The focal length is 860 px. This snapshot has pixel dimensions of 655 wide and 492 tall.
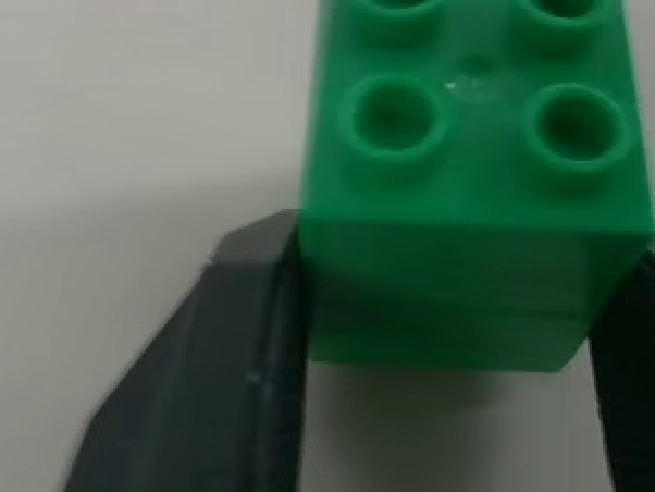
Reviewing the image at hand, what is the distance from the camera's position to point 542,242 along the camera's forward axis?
7.5 centimetres

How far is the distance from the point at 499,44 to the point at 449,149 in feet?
0.044

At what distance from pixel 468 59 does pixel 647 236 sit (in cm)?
2.4

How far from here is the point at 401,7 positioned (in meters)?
0.087

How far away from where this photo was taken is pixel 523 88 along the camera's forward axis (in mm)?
80

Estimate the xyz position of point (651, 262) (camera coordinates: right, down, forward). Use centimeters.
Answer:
(3.1, 0.2, 8.0)

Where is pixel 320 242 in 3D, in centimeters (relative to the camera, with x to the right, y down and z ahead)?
(0.0, 0.0, 8.1)

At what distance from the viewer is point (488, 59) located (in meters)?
0.082

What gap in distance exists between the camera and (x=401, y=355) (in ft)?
0.311

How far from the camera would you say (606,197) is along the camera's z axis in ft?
0.245

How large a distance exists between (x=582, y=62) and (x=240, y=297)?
1.54 inches

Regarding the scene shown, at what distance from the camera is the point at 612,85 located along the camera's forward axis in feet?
0.261

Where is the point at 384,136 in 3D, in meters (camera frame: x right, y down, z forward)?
(0.005, -0.010, 0.079)

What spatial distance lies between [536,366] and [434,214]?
29 millimetres

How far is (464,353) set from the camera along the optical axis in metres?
0.097

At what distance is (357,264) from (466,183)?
0.014m

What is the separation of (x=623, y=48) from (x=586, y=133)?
0.42 inches

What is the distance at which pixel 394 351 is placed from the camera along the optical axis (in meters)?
0.096
